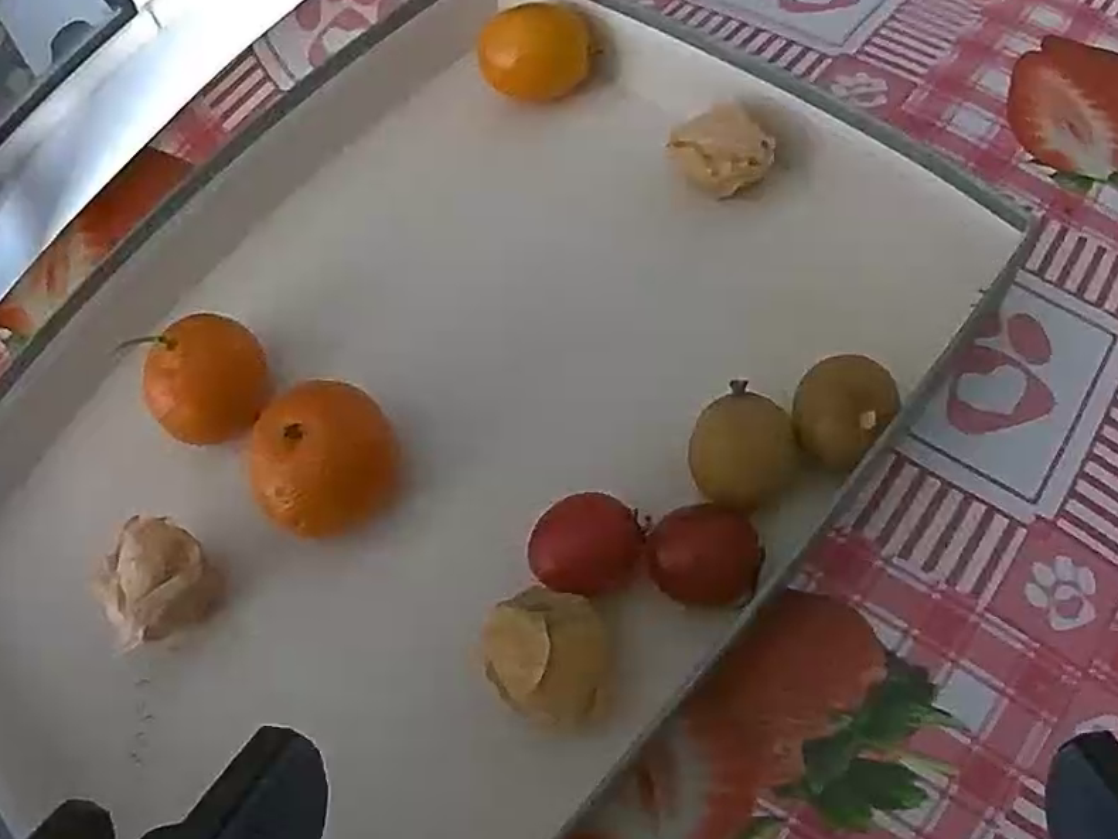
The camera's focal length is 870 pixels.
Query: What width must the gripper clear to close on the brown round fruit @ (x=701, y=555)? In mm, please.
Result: Looks like 25 mm.
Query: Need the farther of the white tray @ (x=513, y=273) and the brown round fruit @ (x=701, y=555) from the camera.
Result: The white tray, I'd say.
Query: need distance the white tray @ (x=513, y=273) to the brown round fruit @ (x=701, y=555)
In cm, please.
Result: About 10.6 cm.
